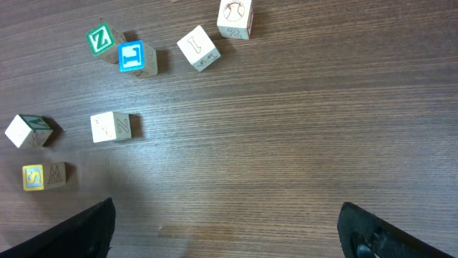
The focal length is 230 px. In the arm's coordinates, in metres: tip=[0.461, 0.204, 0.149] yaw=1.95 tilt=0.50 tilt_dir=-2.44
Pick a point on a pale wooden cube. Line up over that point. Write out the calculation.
Pale wooden cube: pixel (29, 131)
Spot straight below the gripper: (252, 167)
Gap right in the picture ≈ -0.261 m
Gap up in the picture ≈ 0.037 m
Picture right, in the arm's axes = (cos(yaw), sin(yaw)) = (cos(1.95), sin(1.95)) = (-0.370, 0.929)
Picture up, in the arm's axes = (-sin(yaw), cos(yaw)) = (-0.929, -0.370)
Move = gap right × picture right + gap up × picture up = -0.261 × (-0.370, 0.929) + 0.037 × (-0.929, -0.370) = (0.062, -0.256) m
Goal = tip + move = (0.461, 0.204) + (0.062, -0.256) = (0.523, -0.052) m
Length of the move = √(0.062² + (-0.256)²) = 0.263 m
Lined up already (within 0.02 m)? 0.263 ≥ 0.02, so no
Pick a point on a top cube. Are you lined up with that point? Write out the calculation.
Top cube: pixel (236, 14)
Spot straight below the gripper: (252, 167)
Gap right in the picture ≈ -0.013 m
Gap up in the picture ≈ 0.151 m
Picture right, in the arm's axes = (cos(yaw), sin(yaw)) = (cos(1.95), sin(1.95)) = (-0.370, 0.929)
Picture up, in the arm's axes = (-sin(yaw), cos(yaw)) = (-0.929, -0.370)
Move = gap right × picture right + gap up × picture up = -0.013 × (-0.370, 0.929) + 0.151 × (-0.929, -0.370) = (-0.135, -0.068) m
Goal = tip + move = (0.461, 0.204) + (-0.135, -0.068) = (0.326, 0.136) m
Length of the move = √((-0.135)² + (-0.068)²) = 0.151 m
Lined up (within 0.02 m)? 0.151 ≥ 0.02, so no
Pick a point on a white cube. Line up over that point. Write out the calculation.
White cube: pixel (197, 47)
Spot straight below the gripper: (252, 167)
Gap right in the picture ≈ -0.052 m
Gap up in the picture ≈ 0.121 m
Picture right, in the arm's axes = (cos(yaw), sin(yaw)) = (cos(1.95), sin(1.95)) = (-0.370, 0.929)
Picture up, in the arm's axes = (-sin(yaw), cos(yaw)) = (-0.929, -0.370)
Move = gap right × picture right + gap up × picture up = -0.052 × (-0.370, 0.929) + 0.121 × (-0.929, -0.370) = (-0.093, -0.093) m
Goal = tip + move = (0.461, 0.204) + (-0.093, -0.093) = (0.368, 0.111) m
Length of the move = √((-0.093)² + (-0.093)²) = 0.132 m
Lined up already (within 0.02 m)? 0.132 ≥ 0.02, so no
